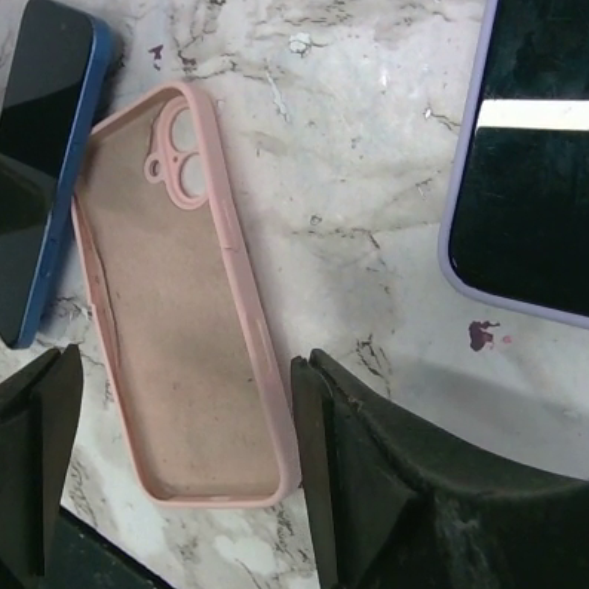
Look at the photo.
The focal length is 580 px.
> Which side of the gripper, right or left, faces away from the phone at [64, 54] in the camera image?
right
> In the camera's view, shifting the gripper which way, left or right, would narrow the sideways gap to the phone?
left
